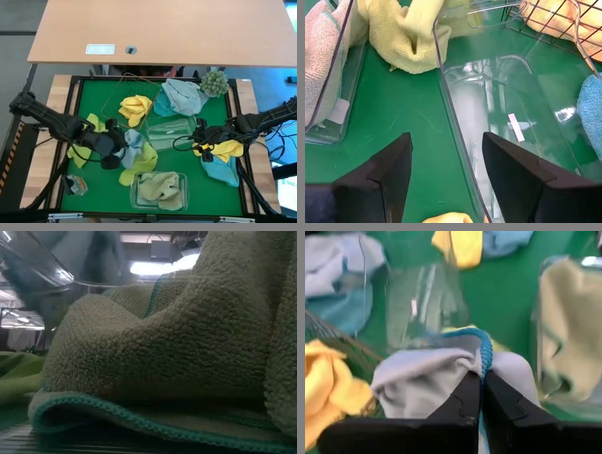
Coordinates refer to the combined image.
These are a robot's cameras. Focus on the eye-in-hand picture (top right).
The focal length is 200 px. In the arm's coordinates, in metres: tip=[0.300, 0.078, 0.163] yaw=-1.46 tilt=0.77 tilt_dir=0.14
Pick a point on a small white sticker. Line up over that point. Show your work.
Small white sticker: pixel (515, 128)
Spot straight below the gripper: (440, 177)
Gap right in the image ≈ 0.110 m
Gap up in the image ≈ 0.067 m
Image right, in the arm's axes = (cos(yaw), sin(yaw)) = (cos(-1.46), sin(-1.46)) = (0.111, -0.994)
Image up, in the arm's axes = (-sin(yaw), cos(yaw)) = (0.994, 0.111)
Move = gap right × image right + gap up × image up = 0.110 × (0.111, -0.994) + 0.067 × (0.994, 0.111) = (0.079, -0.102) m
New position = tip + move = (0.300, 0.078) + (0.079, -0.102) = (0.379, -0.024) m
Length of the move = √(0.079² + (-0.102)²) = 0.129 m
Already lined up (within 0.02 m)? 0.129 ≥ 0.02, so no
